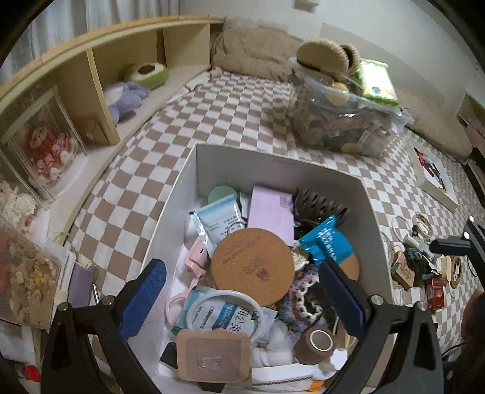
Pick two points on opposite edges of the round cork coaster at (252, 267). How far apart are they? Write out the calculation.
Real size: about 9.7 cm
Edge pixels: (215, 248), (293, 280)
Size in pixels = sqrt((293 - 215)^2 + (280 - 248)^2) = 84 px
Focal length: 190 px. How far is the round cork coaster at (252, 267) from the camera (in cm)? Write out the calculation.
Distance = focal length * real size / size in pixels = 190 * 9.7 / 84 = 21.9 cm
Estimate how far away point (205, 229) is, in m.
0.24
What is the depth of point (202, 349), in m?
0.14
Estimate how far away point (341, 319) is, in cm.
7.2
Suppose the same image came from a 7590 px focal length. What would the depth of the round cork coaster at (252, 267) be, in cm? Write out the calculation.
Distance = focal length * real size / size in pixels = 7590 * 9.7 / 84 = 876.5 cm
